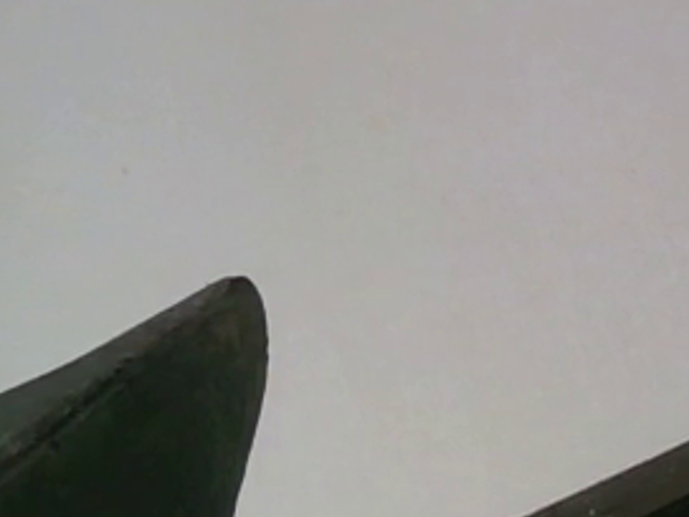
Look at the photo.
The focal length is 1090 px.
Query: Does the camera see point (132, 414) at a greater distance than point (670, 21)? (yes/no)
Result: No
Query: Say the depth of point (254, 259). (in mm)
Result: About 418 mm.
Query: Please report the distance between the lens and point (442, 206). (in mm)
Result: It's 427 mm away.
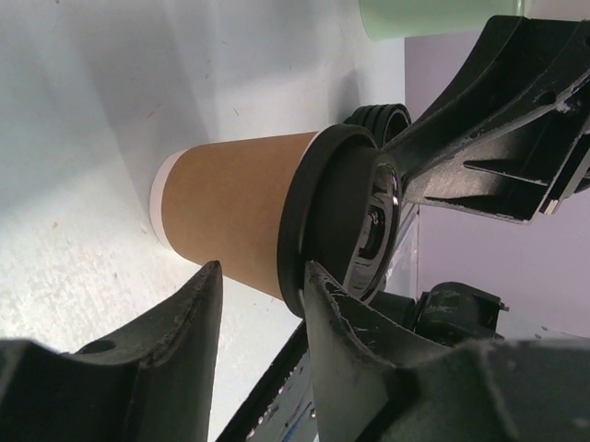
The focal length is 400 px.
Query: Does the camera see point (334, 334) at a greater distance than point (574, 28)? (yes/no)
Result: No
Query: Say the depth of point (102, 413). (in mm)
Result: About 46 mm.
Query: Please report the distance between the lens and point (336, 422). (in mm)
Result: It's 78 mm away.
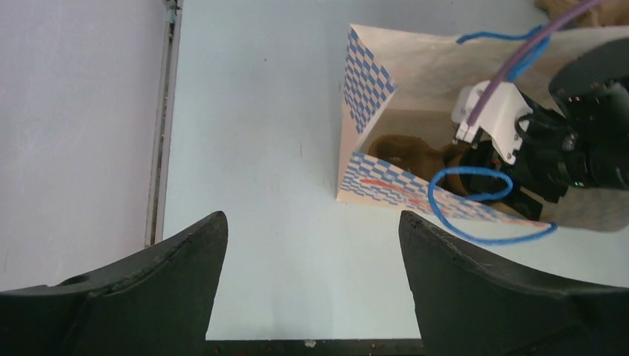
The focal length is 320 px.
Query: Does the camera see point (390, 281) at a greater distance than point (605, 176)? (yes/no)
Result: Yes
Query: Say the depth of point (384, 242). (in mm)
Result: About 531 mm.
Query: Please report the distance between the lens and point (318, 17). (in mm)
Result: It's 633 mm away.
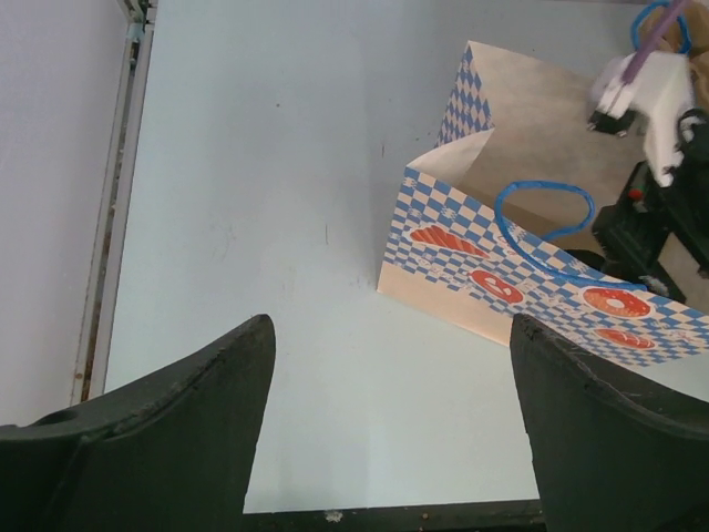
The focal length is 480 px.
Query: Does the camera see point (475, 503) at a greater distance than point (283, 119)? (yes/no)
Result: No
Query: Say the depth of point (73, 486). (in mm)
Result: About 60 mm.
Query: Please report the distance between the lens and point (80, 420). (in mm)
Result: It's 75 mm away.
